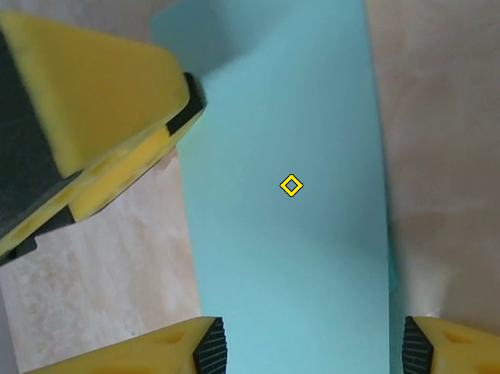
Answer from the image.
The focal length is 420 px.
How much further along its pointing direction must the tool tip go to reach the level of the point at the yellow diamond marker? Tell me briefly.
4 cm or so.
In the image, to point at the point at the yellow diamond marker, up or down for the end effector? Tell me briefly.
Direction: up.
